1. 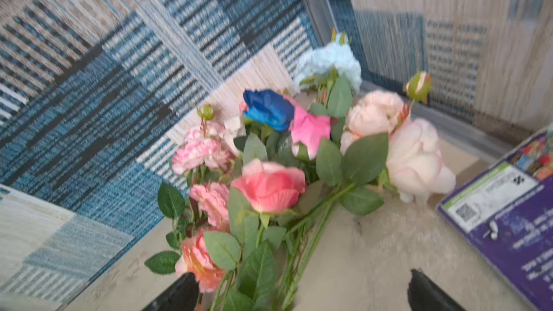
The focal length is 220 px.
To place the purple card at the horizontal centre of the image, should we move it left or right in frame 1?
Left
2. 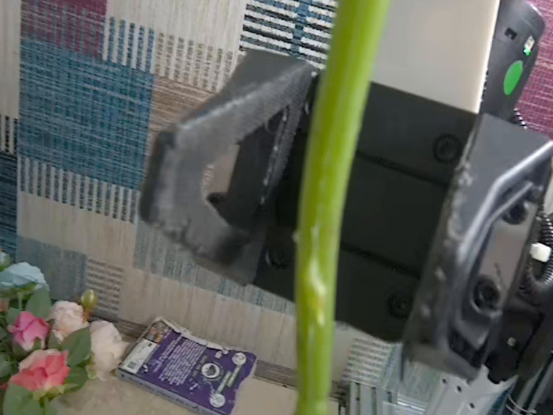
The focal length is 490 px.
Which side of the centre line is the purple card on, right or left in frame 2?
Left
